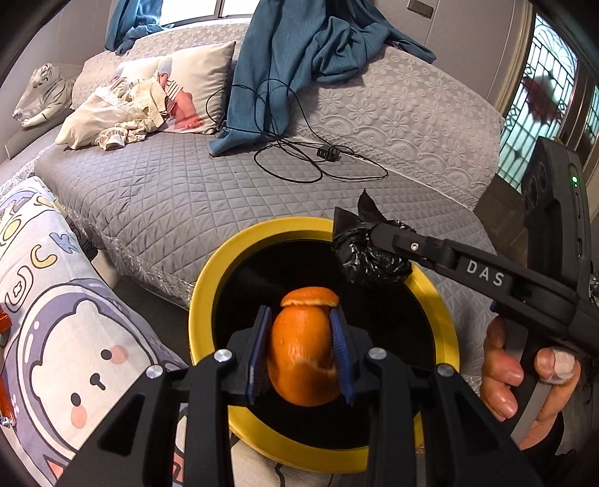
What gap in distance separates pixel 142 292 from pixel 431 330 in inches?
26.80

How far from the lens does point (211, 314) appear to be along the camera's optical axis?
0.167m

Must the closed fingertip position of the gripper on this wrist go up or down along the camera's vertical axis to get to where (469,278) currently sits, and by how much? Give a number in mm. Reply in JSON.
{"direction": "up", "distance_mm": 24}

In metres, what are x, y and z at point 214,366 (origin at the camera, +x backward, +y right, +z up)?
(-0.071, -0.030, -0.040)

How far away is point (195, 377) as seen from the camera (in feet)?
0.209

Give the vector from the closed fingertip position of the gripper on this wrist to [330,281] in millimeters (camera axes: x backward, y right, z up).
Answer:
(-162, 40, 0)

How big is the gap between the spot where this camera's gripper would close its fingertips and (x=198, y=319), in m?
0.080

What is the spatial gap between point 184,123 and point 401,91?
762 mm

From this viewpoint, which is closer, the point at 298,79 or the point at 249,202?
the point at 249,202

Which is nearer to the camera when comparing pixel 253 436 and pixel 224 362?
pixel 224 362

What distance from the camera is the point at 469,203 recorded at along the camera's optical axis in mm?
707

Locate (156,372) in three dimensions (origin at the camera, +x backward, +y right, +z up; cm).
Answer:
(-6.3, -5.1, -4.2)

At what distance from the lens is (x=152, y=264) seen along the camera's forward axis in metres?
0.414

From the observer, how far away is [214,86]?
600 millimetres

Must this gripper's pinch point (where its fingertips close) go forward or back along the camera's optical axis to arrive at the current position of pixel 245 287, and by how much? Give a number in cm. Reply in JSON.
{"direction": "forward", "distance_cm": 8.7}

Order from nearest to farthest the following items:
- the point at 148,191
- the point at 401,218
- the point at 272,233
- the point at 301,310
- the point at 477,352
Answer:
the point at 301,310
the point at 272,233
the point at 477,352
the point at 148,191
the point at 401,218

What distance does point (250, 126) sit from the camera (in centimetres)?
65.2

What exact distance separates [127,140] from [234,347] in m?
0.847

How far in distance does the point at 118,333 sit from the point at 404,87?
3.056 feet

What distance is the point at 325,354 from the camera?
9.3cm

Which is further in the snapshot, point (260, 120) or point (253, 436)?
point (260, 120)

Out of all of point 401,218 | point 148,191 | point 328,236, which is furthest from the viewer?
point 401,218

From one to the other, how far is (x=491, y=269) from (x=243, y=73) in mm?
865

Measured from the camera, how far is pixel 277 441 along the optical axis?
0.362 ft

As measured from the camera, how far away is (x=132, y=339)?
0.151m

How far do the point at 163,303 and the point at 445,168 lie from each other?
3.296ft

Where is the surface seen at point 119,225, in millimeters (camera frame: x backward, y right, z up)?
(-388, -393, 64)
